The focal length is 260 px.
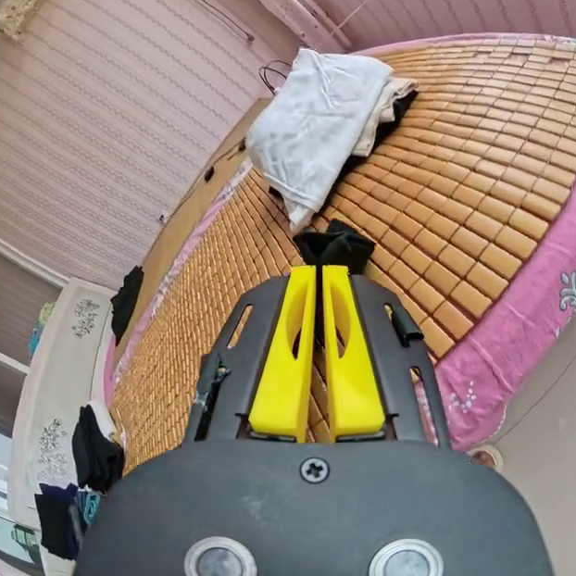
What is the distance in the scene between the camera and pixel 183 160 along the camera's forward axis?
67.18 inches

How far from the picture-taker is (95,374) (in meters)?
1.448

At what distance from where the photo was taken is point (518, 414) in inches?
17.57

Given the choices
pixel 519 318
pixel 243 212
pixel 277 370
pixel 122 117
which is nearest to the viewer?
pixel 277 370

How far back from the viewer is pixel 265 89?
62.15 inches

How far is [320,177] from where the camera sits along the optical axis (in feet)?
1.364

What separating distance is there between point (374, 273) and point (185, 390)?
52.9 cm

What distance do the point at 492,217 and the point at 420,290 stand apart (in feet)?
0.373

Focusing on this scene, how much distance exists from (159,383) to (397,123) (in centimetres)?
92.8

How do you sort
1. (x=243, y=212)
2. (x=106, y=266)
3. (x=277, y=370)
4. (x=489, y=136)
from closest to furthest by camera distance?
(x=277, y=370) < (x=489, y=136) < (x=243, y=212) < (x=106, y=266)

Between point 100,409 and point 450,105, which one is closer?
point 450,105

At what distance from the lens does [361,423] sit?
5.9 cm

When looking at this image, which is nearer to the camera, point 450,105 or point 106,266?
point 450,105

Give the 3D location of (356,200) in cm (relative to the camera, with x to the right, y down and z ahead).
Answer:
(10.9, -14.0, 39.0)

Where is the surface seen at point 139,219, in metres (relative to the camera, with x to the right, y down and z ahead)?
(-1.178, -0.506, 1.823)

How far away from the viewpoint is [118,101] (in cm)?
127.6

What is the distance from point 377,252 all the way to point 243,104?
1.876 m

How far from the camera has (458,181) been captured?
0.259m

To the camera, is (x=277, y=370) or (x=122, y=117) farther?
(x=122, y=117)

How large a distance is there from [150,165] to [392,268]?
1.956m

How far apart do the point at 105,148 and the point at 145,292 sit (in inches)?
42.56

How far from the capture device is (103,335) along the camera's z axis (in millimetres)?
1675

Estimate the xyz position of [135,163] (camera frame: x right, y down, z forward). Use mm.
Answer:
(-1130, -867, 1581)
